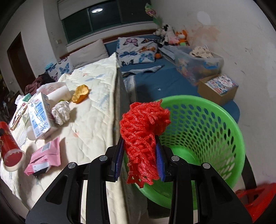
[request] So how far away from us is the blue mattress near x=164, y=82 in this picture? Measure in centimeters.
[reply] ~84.1 centimeters.
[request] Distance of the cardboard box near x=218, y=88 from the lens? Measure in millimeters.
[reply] ~571 millimeters.
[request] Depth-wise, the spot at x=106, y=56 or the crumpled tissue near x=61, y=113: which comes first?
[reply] The crumpled tissue near x=61, y=113.
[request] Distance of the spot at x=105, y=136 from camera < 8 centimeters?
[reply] No.
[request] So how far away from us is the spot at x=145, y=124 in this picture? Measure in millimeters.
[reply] ~110 millimeters.
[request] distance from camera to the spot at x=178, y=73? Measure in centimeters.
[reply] ~92.2 centimeters.
